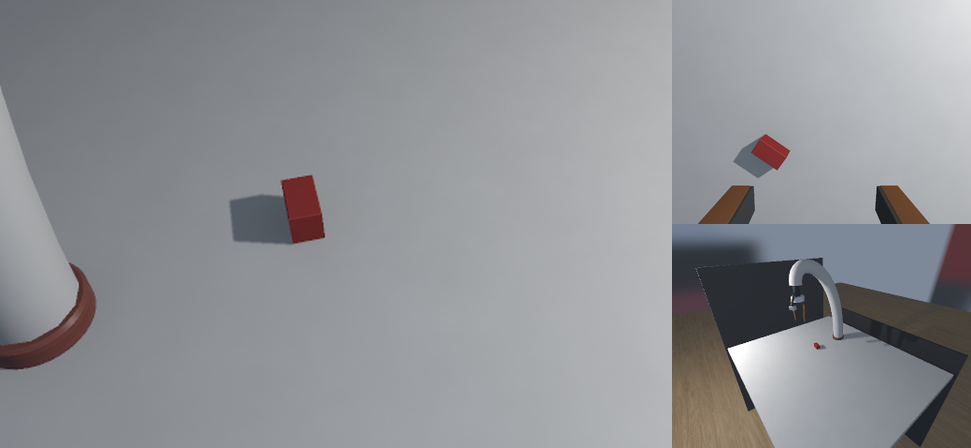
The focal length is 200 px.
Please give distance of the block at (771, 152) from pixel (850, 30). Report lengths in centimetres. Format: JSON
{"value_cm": 21.6}
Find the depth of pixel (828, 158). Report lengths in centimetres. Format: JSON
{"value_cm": 33.4}
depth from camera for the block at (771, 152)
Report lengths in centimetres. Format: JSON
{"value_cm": 30.6}
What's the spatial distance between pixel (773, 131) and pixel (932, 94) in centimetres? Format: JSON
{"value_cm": 25.5}
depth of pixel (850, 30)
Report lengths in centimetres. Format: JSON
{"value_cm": 29.8}
